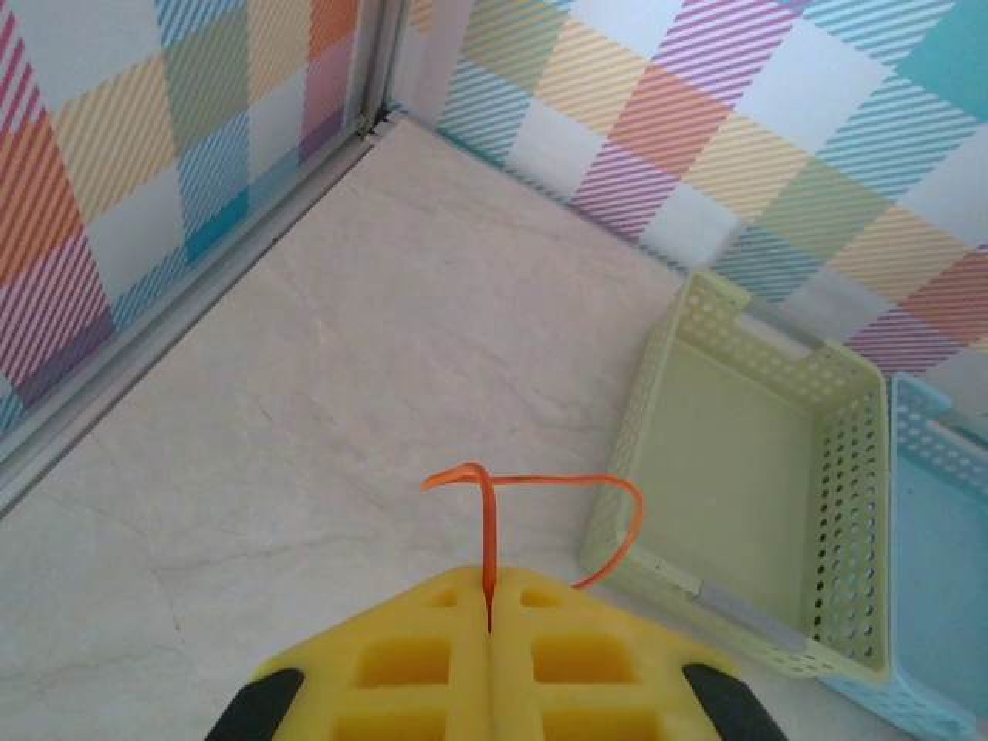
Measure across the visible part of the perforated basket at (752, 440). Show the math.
Actual span ~ 30.1 cm
Opposite edges: (747, 293), (750, 653)
Apparent span = sqrt((750 - 747)**2 + (653 - 293)**2) = 360 px
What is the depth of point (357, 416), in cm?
46.2
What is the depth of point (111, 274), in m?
0.439
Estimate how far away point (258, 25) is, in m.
0.446
